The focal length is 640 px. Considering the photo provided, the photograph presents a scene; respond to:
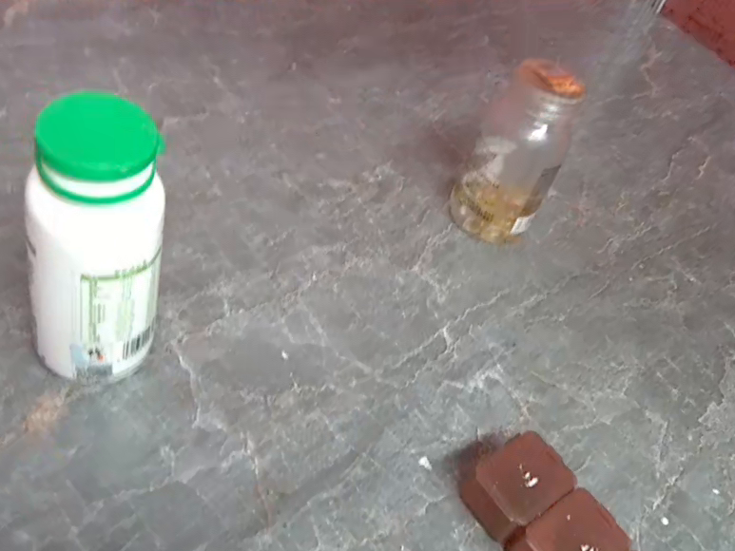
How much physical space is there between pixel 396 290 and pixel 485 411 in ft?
0.263

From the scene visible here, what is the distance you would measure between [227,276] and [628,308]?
0.240 m

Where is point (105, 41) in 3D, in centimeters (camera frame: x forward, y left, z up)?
(45.0, 18.9, 15.7)

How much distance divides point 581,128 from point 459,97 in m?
0.103

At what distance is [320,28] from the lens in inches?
21.47

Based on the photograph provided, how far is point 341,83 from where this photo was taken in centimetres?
49.5

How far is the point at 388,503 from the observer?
0.885 ft

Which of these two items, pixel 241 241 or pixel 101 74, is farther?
pixel 101 74

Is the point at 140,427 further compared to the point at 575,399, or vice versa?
the point at 575,399

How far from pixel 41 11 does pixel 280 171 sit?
0.224m

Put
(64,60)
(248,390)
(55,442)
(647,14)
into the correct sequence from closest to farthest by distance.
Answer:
(55,442) → (248,390) → (64,60) → (647,14)

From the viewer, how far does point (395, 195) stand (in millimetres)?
416

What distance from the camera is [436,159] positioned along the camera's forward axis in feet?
1.502

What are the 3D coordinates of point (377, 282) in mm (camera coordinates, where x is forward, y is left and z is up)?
(359, -4, -4)

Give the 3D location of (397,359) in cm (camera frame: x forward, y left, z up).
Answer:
(32.4, -1.4, -4.0)

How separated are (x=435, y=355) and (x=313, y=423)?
78 mm

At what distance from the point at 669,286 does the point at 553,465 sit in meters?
0.197

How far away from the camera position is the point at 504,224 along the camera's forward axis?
1.308 feet

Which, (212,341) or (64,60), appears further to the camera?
(64,60)

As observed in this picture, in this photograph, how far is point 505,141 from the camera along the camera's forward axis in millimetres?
369

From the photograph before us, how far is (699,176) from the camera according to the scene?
1.755 feet

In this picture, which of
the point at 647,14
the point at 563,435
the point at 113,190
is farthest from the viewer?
the point at 647,14

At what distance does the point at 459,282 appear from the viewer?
1.236 feet
